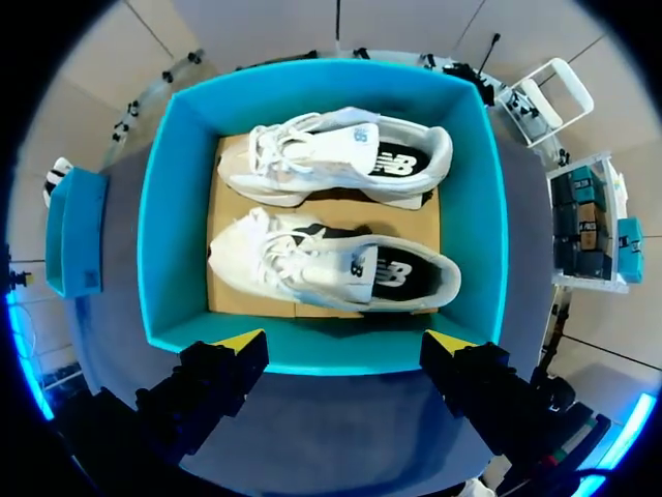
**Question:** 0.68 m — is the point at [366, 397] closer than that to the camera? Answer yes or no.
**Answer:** Yes

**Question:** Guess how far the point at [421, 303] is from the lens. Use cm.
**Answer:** 19.7 cm

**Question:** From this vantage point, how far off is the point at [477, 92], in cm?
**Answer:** 16.2 cm

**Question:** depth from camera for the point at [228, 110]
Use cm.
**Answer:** 21.4 cm

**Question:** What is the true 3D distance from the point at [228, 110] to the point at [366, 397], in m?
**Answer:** 0.478 m

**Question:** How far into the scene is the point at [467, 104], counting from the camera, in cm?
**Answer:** 18.3 cm

